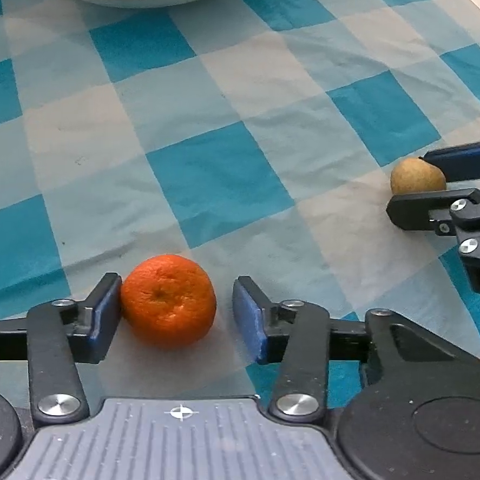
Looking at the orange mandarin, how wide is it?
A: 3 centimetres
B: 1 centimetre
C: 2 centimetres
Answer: A
